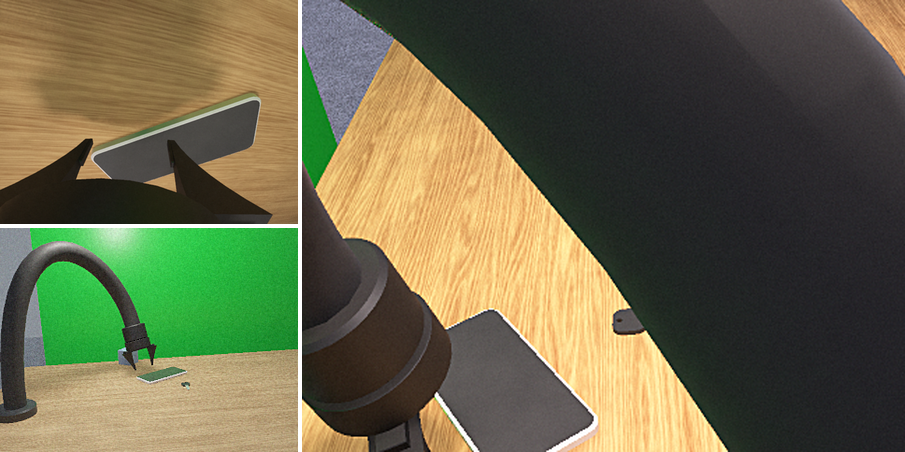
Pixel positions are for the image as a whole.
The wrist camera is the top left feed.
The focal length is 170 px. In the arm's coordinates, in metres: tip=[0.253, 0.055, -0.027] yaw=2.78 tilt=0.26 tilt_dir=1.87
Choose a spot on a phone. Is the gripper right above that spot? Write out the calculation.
Phone: at (190, 133)
Spot straight below the gripper: (128, 119)
Error right in the image ≈ 0.051 m
Error up in the image ≈ -0.015 m
Image right, in the arm's axes = (cos(yaw), sin(yaw)) = (cos(2.78), sin(2.78)) = (-0.935, 0.354)
Image up, in the arm's axes = (-sin(yaw), cos(yaw)) = (-0.354, -0.935)
Move = error right * image right + error up * image up = 0.051 * (-0.935, 0.354) + (-0.015) * (-0.354, -0.935) = (-0.042, 0.032) m
Target = tip + move = (0.253, 0.055) + (-0.042, 0.032) = (0.211, 0.087) m
Length of the move = sqrt((-0.042)^2 + 0.032^2) = 0.053 m
Lined up (within 0.02 m)? 0.053 >= 0.02, so no
